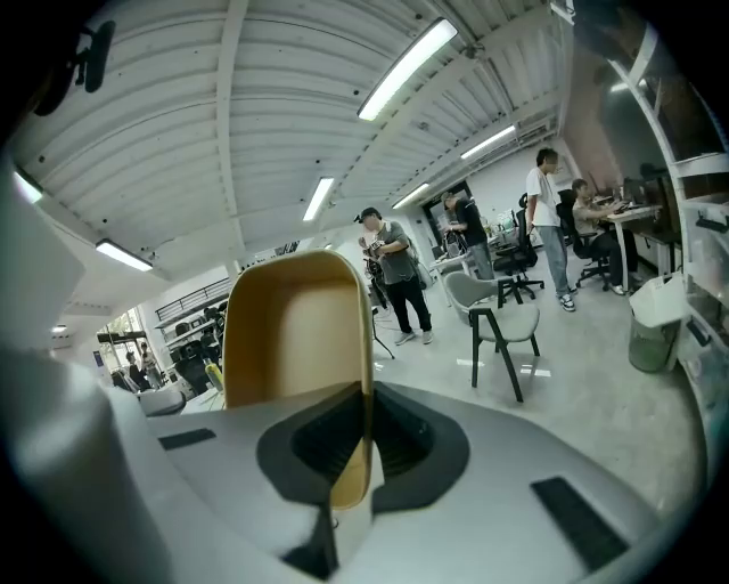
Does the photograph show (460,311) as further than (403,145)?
No

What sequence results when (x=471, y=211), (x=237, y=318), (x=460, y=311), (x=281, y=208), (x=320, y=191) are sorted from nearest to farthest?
(x=237, y=318) < (x=460, y=311) < (x=471, y=211) < (x=320, y=191) < (x=281, y=208)

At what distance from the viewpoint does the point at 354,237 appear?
16.688ft

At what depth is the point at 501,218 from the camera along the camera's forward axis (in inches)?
115.62

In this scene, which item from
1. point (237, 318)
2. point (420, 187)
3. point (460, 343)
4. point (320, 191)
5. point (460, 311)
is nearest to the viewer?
point (237, 318)

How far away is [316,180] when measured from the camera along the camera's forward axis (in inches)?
106.26

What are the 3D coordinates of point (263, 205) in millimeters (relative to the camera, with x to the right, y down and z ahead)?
(-1914, -1653, 2669)

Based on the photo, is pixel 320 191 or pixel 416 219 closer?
pixel 320 191

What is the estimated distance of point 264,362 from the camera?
128mm

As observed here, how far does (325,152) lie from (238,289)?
2.95 meters

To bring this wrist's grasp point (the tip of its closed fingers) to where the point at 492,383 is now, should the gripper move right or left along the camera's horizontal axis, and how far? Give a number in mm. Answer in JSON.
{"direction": "right", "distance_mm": 904}

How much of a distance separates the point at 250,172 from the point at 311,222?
2.48m

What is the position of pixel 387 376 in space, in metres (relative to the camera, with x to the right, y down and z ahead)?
(0.203, 0.833, 1.672)

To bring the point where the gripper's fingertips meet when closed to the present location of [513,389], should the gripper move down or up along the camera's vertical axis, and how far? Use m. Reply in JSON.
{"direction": "down", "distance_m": 0.570}

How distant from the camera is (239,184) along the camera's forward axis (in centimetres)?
188.8

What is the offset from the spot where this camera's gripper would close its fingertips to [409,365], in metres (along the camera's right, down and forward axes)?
(0.443, 0.680, 1.613)

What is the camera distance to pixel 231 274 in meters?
3.41

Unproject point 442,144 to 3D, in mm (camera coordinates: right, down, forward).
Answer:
(1535, -3130, 2711)

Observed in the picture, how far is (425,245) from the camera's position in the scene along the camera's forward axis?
508.8 cm

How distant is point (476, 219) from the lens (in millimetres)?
2126

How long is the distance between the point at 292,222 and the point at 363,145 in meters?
2.46

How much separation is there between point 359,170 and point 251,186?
1.85m

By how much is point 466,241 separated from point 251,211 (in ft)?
11.65

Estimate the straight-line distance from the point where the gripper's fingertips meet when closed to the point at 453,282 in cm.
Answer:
119.8

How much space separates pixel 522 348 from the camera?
3.719 feet

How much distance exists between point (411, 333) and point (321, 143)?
116.36 inches
